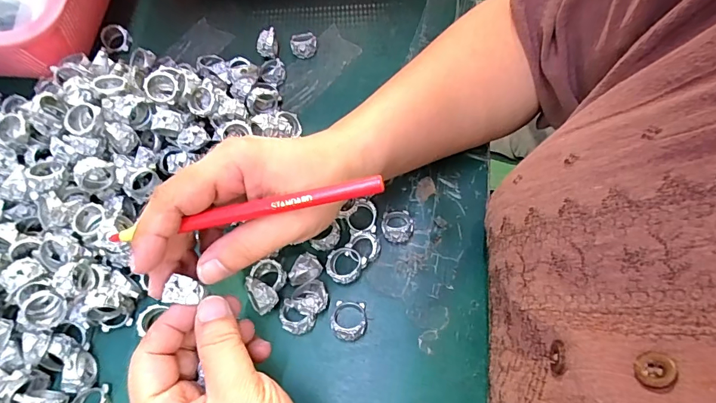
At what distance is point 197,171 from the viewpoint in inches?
7.97

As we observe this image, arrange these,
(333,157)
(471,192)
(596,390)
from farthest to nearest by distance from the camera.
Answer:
1. (471,192)
2. (333,157)
3. (596,390)

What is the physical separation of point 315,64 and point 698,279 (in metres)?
0.316

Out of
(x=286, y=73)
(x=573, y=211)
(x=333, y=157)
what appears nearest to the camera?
(x=573, y=211)

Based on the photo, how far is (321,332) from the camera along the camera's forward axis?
282mm

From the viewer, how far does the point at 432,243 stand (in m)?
0.302

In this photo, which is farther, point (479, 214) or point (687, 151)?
point (479, 214)

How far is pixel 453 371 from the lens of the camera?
0.879 feet

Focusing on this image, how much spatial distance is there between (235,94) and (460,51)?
0.595 ft

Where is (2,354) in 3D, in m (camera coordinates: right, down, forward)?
(-0.220, 0.095, 0.258)

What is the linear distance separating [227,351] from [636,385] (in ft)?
0.556

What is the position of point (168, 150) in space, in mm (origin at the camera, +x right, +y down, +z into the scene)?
(-145, -39, 320)

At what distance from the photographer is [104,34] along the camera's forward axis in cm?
38.5

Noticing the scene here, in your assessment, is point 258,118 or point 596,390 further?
point 258,118

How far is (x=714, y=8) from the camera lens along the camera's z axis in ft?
0.586

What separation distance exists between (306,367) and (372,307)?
5.8 centimetres

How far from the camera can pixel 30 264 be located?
10.40 inches

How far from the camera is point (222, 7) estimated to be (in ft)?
1.334

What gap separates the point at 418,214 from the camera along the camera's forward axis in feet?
1.021

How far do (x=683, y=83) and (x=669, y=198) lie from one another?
0.053m

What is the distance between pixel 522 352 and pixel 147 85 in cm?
29.7

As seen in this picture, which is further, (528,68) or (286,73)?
(286,73)

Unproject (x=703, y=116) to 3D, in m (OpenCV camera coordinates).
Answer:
(0.132, -0.032, 0.159)
